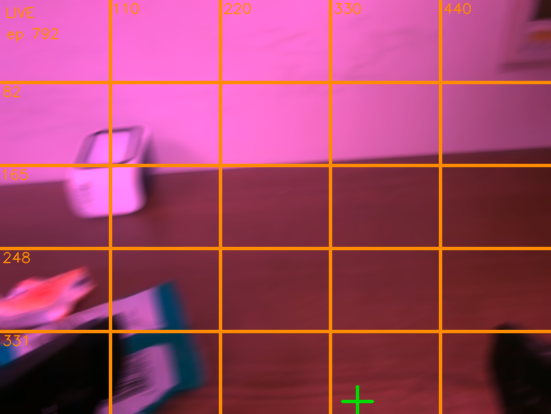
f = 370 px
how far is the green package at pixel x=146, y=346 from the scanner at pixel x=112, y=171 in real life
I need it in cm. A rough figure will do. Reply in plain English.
29cm

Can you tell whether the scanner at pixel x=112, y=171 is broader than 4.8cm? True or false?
true

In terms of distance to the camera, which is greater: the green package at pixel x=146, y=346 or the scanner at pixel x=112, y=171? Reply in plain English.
the scanner

